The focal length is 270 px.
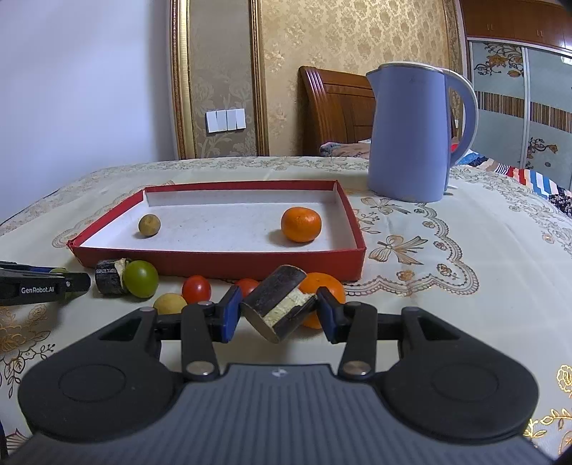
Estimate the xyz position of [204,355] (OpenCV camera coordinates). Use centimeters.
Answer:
(-2.0, 3.4, 6.3)

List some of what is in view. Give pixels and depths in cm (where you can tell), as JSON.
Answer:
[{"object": "lilac kettle", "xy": [411, 132], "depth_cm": 36.8}, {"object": "orange", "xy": [324, 283]}]

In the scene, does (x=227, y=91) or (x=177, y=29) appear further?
(x=227, y=91)

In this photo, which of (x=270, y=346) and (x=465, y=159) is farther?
(x=465, y=159)

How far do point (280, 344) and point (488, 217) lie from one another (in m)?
0.39

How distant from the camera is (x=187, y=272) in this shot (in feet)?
0.79

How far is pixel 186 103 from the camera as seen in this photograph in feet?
3.04

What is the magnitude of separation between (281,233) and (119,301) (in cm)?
19.5

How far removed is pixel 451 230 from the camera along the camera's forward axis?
304 millimetres

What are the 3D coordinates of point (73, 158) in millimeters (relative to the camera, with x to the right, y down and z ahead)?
(-831, -279, 813)

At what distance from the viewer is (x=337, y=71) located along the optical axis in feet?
4.29

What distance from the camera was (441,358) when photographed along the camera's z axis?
0.05 meters

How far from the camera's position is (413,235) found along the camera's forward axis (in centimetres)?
29.7

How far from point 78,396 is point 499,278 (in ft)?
1.07

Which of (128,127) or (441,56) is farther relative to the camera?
(441,56)

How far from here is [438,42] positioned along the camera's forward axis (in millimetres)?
1722

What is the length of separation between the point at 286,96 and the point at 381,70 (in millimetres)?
929

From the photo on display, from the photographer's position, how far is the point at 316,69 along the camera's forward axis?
3.899ft
